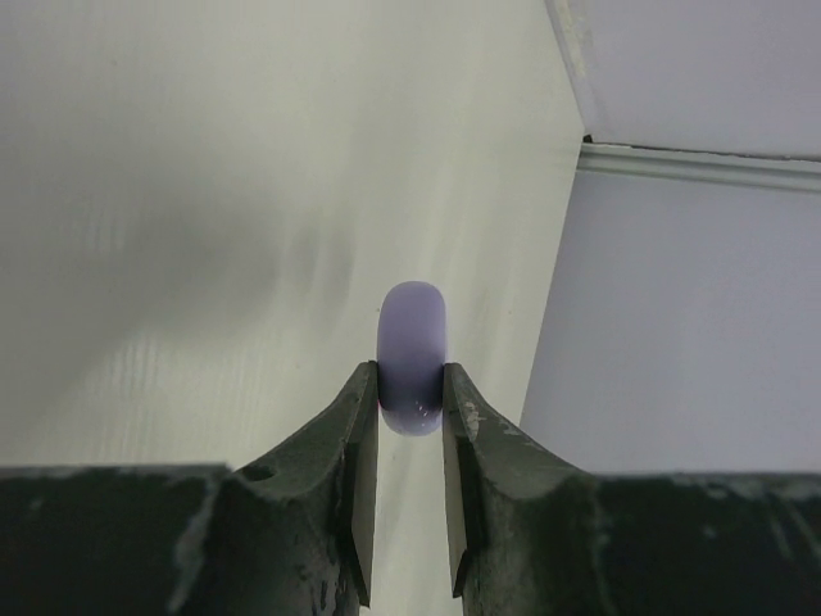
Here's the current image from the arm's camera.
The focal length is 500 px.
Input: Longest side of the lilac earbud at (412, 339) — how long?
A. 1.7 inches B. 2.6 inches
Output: A. 1.7 inches
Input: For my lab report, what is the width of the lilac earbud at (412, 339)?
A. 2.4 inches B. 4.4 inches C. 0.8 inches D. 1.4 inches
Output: C. 0.8 inches
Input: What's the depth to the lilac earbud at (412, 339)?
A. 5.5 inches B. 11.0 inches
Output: A. 5.5 inches
